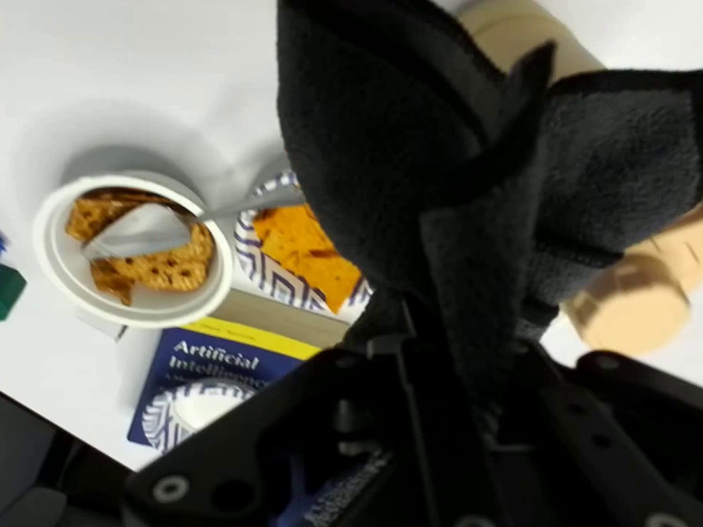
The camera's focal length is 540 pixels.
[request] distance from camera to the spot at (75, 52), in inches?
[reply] Maybe 15 in.
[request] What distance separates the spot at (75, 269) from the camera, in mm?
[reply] Looks like 457 mm.
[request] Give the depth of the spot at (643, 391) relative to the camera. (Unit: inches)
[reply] Approximately 4 in.
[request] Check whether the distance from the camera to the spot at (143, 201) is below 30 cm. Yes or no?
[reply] no
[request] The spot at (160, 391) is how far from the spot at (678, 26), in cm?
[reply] Roughly 56 cm.
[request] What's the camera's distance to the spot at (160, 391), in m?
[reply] It's roughly 0.56 m from the lens.
